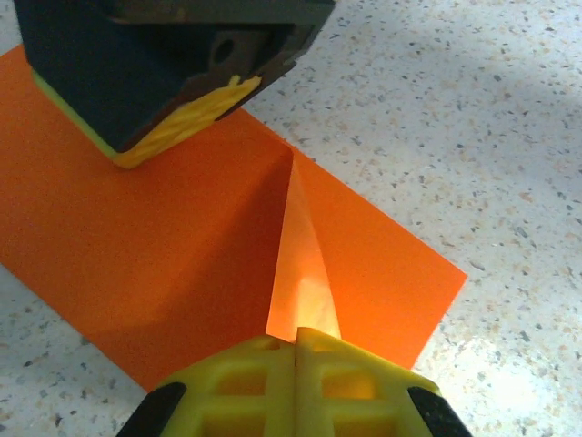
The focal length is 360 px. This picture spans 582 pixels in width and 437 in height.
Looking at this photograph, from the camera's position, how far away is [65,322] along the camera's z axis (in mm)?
113

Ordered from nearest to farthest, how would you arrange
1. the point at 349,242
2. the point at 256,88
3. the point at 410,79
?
1. the point at 256,88
2. the point at 349,242
3. the point at 410,79

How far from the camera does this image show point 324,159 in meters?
0.14

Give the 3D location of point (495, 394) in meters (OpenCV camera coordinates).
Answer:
(0.072, 0.062, 0.123)

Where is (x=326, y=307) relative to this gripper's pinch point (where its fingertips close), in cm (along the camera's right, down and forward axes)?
(1.2, -0.2, 3.4)

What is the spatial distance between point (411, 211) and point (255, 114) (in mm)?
75

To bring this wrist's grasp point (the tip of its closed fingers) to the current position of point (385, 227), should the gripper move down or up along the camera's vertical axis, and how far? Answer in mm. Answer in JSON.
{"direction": "up", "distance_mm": 31}

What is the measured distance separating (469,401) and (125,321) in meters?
0.12

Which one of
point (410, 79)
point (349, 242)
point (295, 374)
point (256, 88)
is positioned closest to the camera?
point (295, 374)

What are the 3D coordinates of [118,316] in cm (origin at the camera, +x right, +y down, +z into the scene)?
(-5.7, 3.2, 11.6)

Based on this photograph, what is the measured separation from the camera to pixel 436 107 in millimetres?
159

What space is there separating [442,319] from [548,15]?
17.7 centimetres

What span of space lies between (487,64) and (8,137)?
21.0 cm

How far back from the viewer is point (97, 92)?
86mm

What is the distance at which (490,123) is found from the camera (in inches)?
6.30

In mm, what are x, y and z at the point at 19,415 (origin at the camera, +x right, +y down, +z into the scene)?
(-80, 58, 104)

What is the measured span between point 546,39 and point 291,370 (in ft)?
0.70

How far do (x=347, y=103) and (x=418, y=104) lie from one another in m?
0.03

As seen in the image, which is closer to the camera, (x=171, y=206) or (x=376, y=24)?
(x=171, y=206)

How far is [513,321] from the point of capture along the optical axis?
132 mm

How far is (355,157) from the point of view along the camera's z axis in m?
0.15

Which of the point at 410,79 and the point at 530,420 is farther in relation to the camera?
the point at 410,79

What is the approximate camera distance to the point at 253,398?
2.38 inches

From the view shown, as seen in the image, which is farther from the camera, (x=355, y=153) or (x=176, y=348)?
(x=355, y=153)

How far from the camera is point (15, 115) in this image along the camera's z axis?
132mm

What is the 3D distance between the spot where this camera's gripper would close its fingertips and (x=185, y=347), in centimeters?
4.3

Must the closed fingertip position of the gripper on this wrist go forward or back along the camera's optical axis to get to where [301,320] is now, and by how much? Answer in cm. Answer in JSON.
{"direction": "forward", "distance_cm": 3.4}
